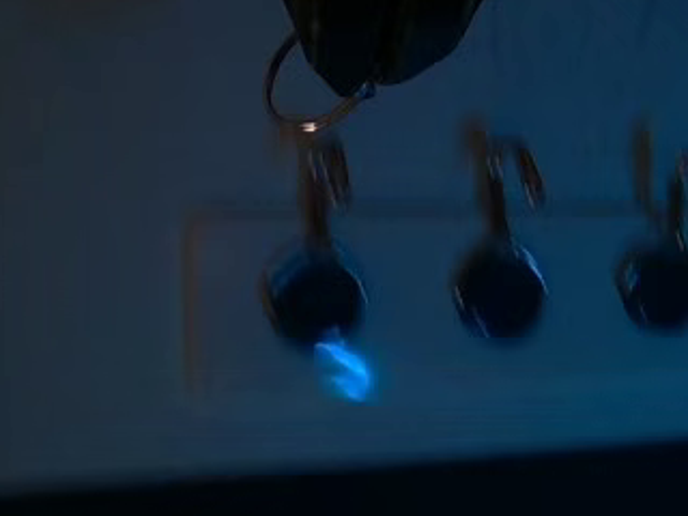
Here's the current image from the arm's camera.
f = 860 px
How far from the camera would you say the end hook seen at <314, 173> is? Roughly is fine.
About 7 in.
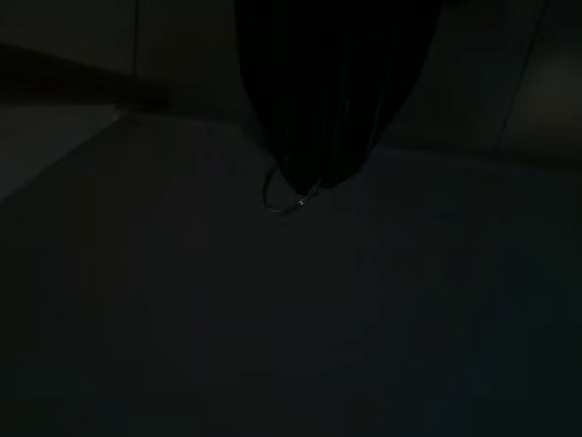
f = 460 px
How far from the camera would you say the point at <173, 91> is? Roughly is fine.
About 25 in.
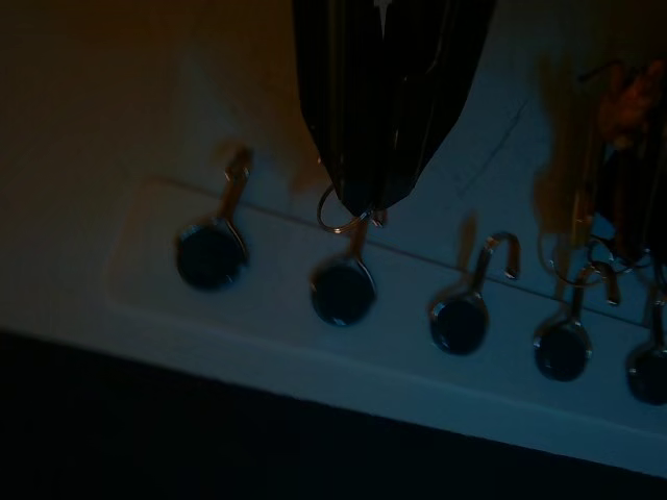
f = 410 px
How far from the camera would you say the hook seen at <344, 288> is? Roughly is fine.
About 5 in.
